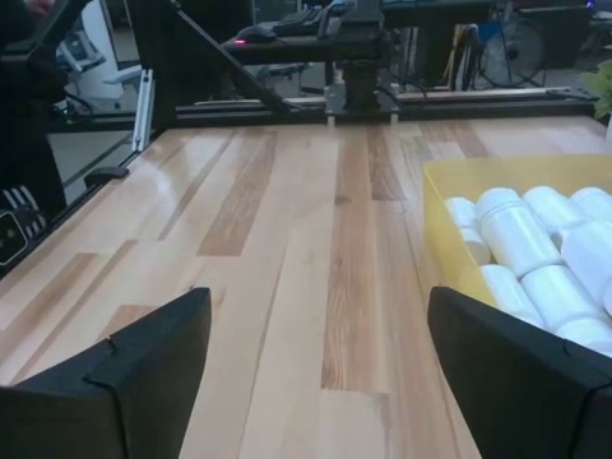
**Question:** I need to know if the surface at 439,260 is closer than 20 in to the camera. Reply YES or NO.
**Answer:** YES

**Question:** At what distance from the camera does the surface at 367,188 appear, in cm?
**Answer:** It's roughly 51.3 cm from the lens.

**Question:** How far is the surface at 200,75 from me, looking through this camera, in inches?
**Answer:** The camera is 30.1 in from the surface at 200,75.

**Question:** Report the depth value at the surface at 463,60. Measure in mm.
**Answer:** I'd say 1479 mm.

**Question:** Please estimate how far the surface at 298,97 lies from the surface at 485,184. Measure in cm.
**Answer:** Close to 53.4 cm.

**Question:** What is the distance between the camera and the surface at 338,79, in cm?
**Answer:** Its depth is about 80.2 cm.

